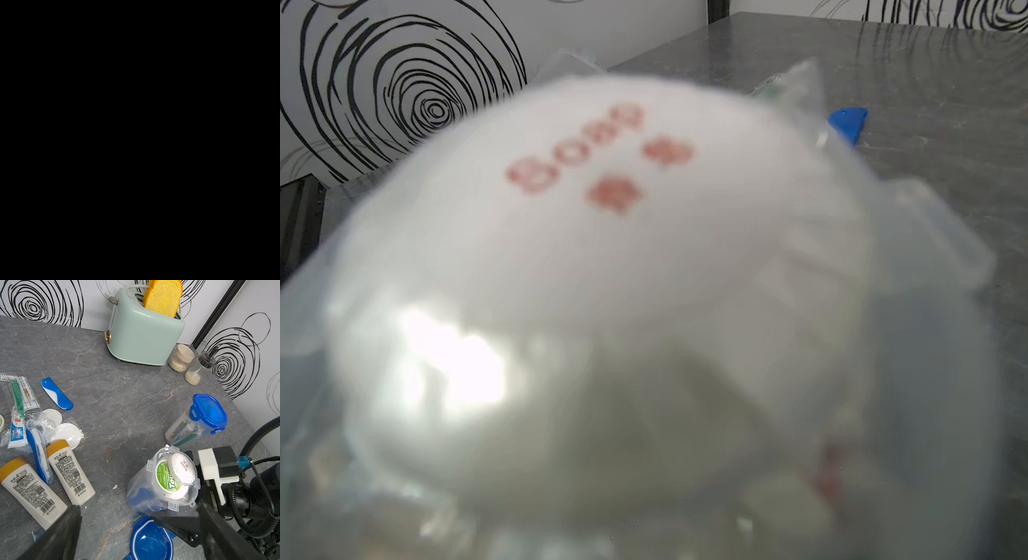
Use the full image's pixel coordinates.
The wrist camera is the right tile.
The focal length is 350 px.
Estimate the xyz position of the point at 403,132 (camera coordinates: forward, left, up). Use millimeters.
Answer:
(493, 368, 203)

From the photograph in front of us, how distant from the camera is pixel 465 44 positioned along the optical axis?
0.488m

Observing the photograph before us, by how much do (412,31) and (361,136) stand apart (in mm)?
150

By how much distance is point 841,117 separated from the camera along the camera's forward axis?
31.8 centimetres

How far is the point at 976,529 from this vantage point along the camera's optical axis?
130mm

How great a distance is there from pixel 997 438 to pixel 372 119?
0.673m

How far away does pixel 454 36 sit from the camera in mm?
475

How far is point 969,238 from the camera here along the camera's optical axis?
0.215 metres

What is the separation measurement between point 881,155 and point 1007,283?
0.129 metres

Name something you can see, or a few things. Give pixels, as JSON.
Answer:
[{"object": "soap disc", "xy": [604, 290]}]

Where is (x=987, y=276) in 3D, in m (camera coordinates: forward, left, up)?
(0.196, -0.175, 0.002)

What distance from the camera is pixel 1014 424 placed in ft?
0.488

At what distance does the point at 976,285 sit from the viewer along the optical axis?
0.641 ft

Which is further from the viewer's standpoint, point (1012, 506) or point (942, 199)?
point (942, 199)

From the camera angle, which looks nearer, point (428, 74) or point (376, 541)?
point (376, 541)

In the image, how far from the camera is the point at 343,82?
431mm

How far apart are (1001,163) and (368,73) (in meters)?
0.669

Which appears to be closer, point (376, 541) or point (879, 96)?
point (376, 541)
